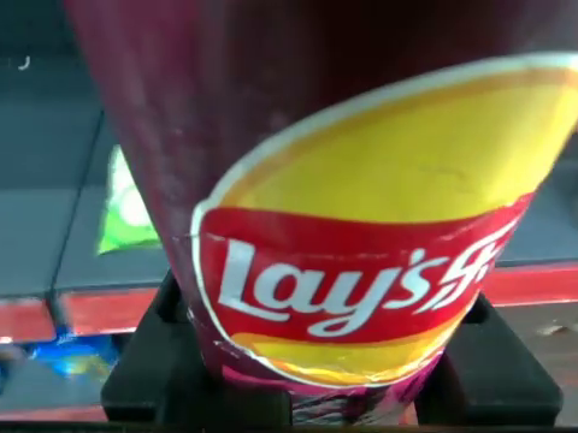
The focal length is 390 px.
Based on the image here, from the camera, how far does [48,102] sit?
44.8 cm

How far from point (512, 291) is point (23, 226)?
1.510 feet

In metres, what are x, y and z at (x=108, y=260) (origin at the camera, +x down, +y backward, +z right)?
(0.037, -0.328, -0.152)

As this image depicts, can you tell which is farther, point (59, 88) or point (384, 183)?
point (59, 88)

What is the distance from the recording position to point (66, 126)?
0.425m

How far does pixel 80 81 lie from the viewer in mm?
466

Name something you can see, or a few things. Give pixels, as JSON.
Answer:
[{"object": "dark red chip can", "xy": [343, 205]}]

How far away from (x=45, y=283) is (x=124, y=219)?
8.5 centimetres

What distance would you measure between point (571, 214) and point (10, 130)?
59.6 centimetres

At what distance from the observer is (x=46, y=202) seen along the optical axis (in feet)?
1.204

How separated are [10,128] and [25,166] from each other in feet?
0.226

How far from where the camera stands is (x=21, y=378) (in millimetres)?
676

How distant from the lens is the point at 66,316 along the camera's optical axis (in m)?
0.323

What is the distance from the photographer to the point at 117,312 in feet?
1.062

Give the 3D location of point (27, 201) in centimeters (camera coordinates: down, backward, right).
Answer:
(-1.5, -36.8, -25.0)

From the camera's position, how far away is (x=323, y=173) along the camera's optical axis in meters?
0.042

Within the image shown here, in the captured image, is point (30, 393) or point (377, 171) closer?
point (377, 171)
